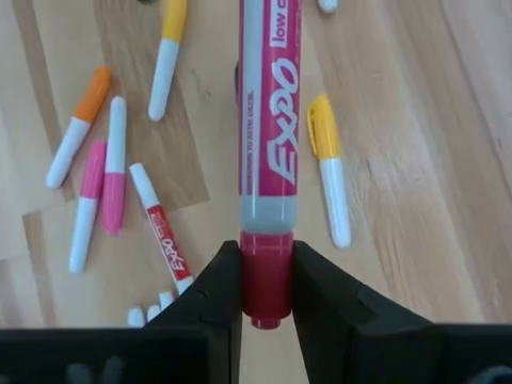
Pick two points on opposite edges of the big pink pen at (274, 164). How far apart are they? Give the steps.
Physical size ≈ 1.6 cm
Opposite edges: (239, 163), (297, 165)
Apparent size = √((297 - 239)² + (165 - 163)²) = 58 px
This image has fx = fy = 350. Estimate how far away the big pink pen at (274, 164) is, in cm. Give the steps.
Depth = focal length · physical size / apparent size = 350 · 1.6 / 58 = 9.7 cm
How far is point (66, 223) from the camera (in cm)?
23.4
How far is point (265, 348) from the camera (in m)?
0.206
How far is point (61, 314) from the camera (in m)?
0.231
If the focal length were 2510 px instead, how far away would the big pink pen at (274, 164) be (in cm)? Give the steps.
Depth = focal length · physical size / apparent size = 2510 · 1.6 / 58 = 69.2 cm
